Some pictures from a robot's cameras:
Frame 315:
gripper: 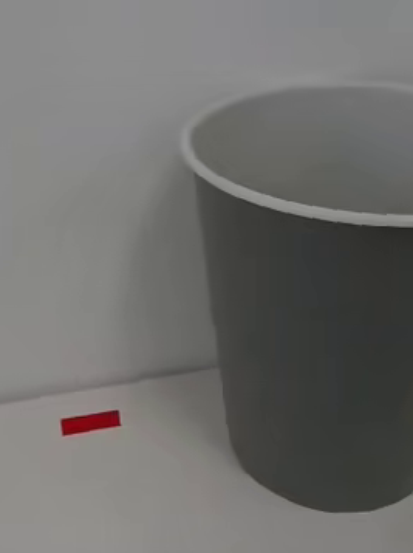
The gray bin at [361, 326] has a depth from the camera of 29.8 centimeters.
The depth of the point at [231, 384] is 39.2 centimeters.
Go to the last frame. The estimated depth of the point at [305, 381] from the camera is 33.4 centimeters.
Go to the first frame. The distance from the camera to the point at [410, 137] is 42.4 centimeters.
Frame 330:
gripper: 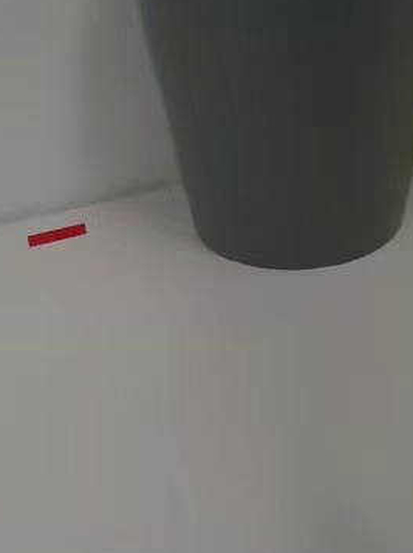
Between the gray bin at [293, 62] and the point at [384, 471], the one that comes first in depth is the point at [384, 471].
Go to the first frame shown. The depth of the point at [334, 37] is 41.5 centimeters.
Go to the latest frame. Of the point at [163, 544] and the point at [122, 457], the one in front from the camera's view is the point at [163, 544].
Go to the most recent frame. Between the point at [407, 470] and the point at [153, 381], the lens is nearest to the point at [407, 470].
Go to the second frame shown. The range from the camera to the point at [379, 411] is 29.6 centimeters.
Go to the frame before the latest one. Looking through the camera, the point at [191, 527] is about 39.0 centimeters away.
